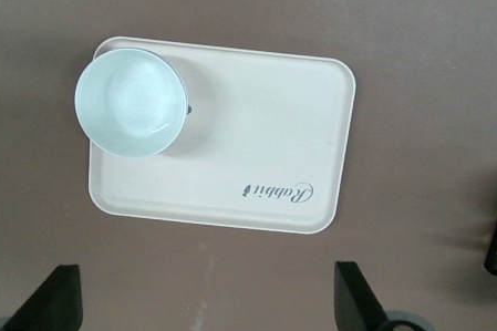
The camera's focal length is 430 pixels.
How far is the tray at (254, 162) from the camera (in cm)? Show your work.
Physical size ≈ 22.1 cm
Edges: (208, 224), (227, 49)
Size in pixels = sqrt((227 - 208)^2 + (224 - 49)^2) = 176 px
Distance = focal length * physical size / size in pixels = 430 * 22.1 / 176 = 54.0 cm
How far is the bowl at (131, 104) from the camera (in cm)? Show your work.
Physical size ≈ 11.7 cm
Edges: (131, 49), (131, 156)
Size in pixels = 156 - 49 = 107 px
Distance = focal length * physical size / size in pixels = 430 * 11.7 / 107 = 47.0 cm
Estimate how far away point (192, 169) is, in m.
0.530
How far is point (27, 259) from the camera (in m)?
0.559
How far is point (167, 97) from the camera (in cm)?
49.2
